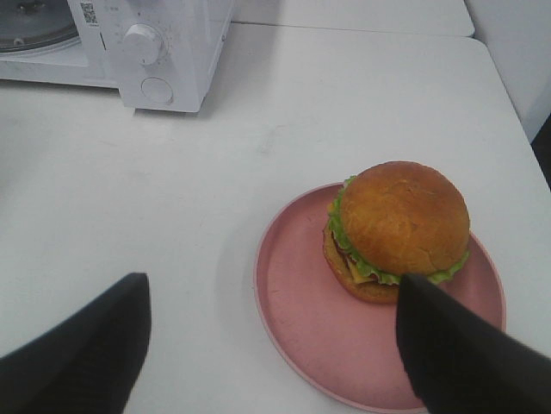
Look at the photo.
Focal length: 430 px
* **the burger at pixel (398, 229) separation from fingertips (inches):** 8.4
* **horizontal and vertical TCP correction for the round pink plate at pixel (301, 319) (inches):** 1.0 right / 6.3 down
* **the round pink plate at pixel (301, 319) depth from viewpoint (inches):** 14.3
